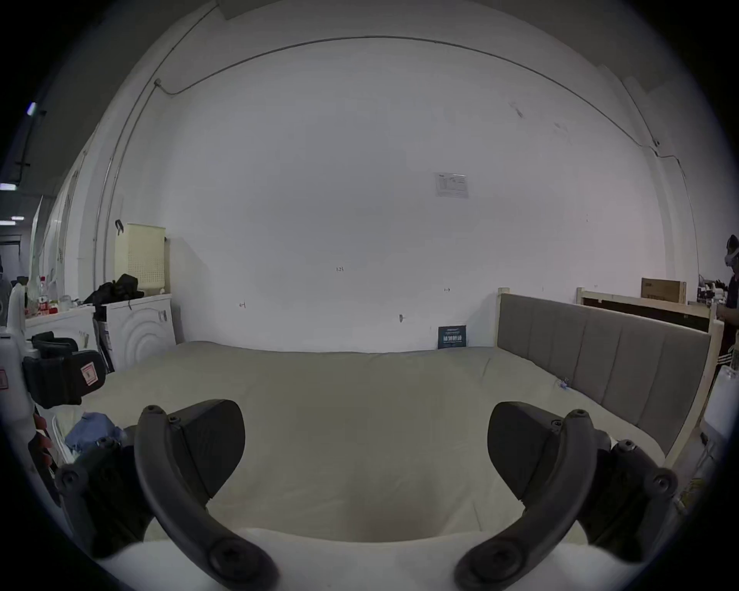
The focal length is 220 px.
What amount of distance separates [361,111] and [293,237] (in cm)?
97.0

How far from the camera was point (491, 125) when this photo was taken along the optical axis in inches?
43.49

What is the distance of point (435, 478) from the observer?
336mm

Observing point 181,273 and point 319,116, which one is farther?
point 181,273

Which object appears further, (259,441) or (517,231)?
(517,231)

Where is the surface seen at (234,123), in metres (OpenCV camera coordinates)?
(-1.027, -1.315, 1.111)

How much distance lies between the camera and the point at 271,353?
44.76 inches

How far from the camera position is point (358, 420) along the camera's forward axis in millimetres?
566

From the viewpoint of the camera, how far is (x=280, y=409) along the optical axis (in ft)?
1.946

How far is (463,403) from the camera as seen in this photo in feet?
1.992

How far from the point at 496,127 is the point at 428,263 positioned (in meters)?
1.207

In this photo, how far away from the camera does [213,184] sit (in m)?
1.158

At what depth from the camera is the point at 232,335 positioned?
1.241 metres

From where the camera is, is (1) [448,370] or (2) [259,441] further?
(1) [448,370]

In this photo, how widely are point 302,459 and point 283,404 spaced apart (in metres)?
0.263

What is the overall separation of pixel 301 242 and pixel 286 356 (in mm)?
639

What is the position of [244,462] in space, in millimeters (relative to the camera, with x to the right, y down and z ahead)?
(-285, 381, 351)
